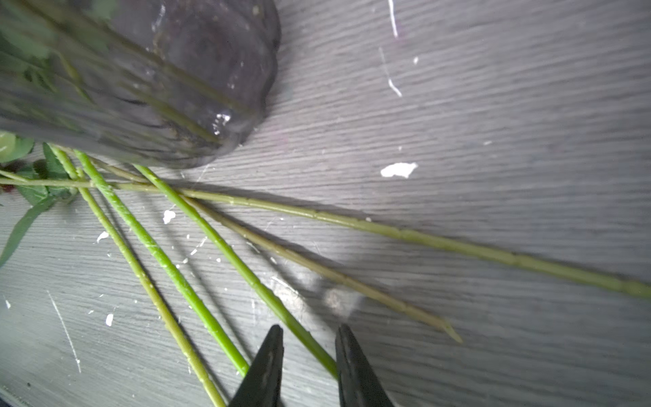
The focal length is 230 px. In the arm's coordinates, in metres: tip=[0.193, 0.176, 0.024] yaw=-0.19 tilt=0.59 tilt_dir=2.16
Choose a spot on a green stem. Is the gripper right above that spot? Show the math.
Green stem: pixel (168, 318)
Going straight down, the gripper lands at: (323, 318)
Gap right in the image: about -0.103 m
Gap up in the image: about -0.019 m
Image right, in the arm's axes = (cos(yaw), sin(yaw)) = (cos(-0.19), sin(-0.19)) = (0.982, -0.189)
Image up, in the arm's axes = (-sin(yaw), cos(yaw)) = (0.189, 0.982)
Move = gap right * image right + gap up * image up = -0.103 * (0.982, -0.189) + (-0.019) * (0.189, 0.982) = (-0.105, 0.001) m
Goal = tip + move = (0.193, 0.176) + (-0.105, 0.001) = (0.088, 0.177) m
Length of the move = sqrt((-0.105)^2 + 0.001^2) = 0.105 m
Lined up (within 0.02 m)? 0.105 >= 0.02, so no
